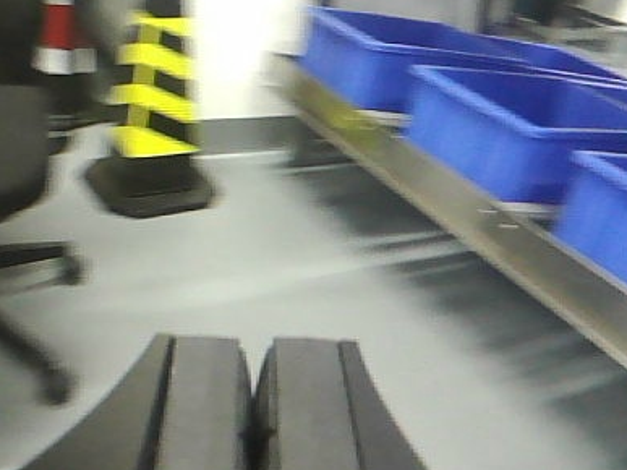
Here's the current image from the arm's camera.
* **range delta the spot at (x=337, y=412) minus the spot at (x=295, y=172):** -2.37 m
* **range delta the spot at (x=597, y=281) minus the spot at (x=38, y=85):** -0.23 m
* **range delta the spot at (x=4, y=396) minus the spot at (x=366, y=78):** -0.52 m
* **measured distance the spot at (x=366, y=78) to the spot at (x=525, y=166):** 0.52 m
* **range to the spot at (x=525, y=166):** 1.51 m
